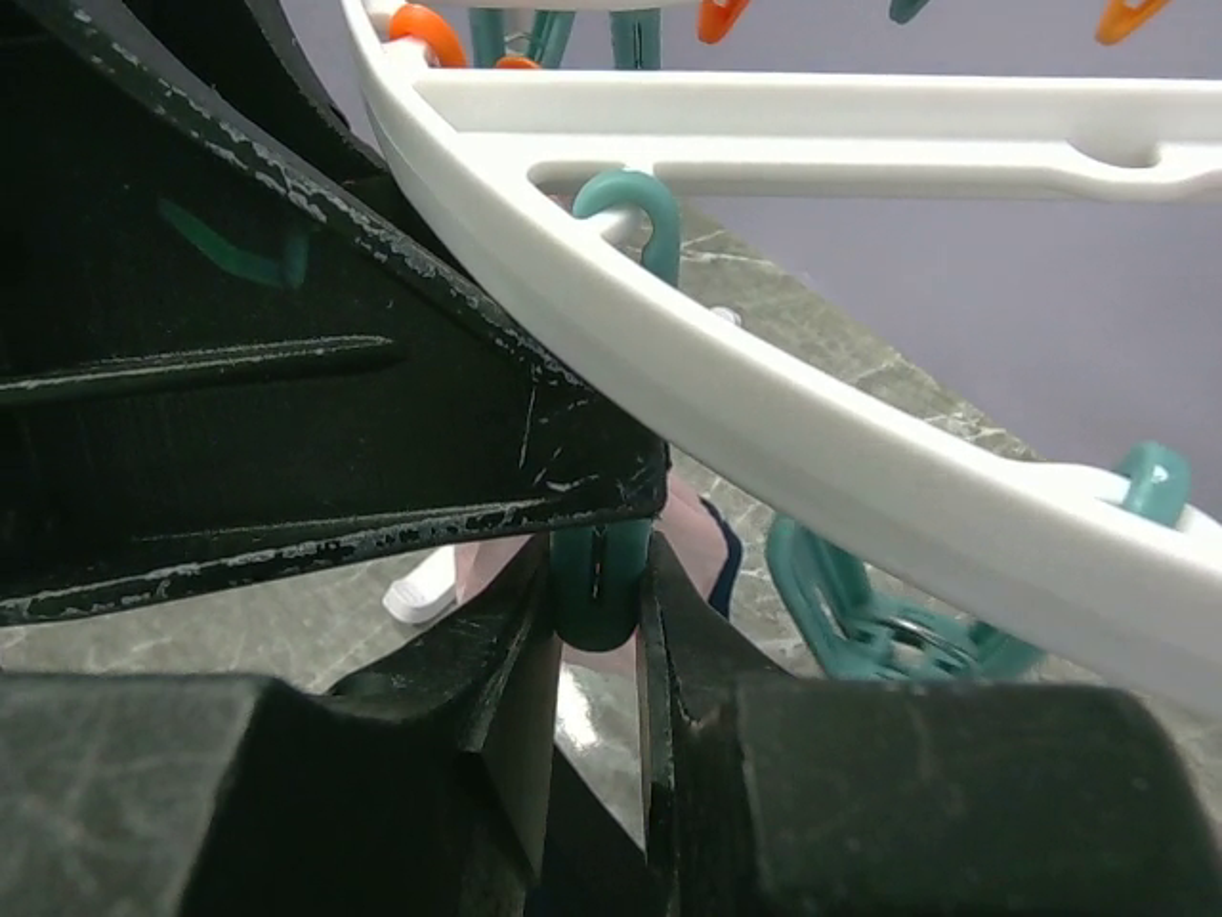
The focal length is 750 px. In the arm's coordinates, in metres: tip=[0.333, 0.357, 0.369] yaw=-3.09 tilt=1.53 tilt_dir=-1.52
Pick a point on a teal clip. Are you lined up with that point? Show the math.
Teal clip: at (596, 562)
Where the gripper would land if lowered straight down: (598, 547)
Offset right in the picture ≈ 0.003 m
Offset up in the picture ≈ -0.020 m
Picture right, in the arm's axes = (cos(yaw), sin(yaw)) = (cos(-3.09), sin(-3.09)) = (-0.999, -0.052)
Picture up, in the arm's axes = (-sin(yaw), cos(yaw)) = (0.052, -0.999)
Move = offset right × picture right + offset up × picture up = 0.003 × (-0.999, -0.052) + (-0.020) × (0.052, -0.999) = (-0.004, 0.020) m
New position = tip + move = (0.333, 0.357) + (-0.004, 0.020) = (0.329, 0.377) m
Length of the move = √((-0.004)² + 0.020²) = 0.02040 m
Lined up (within 0.02 m)? 0.02040 ≥ 0.02, so no
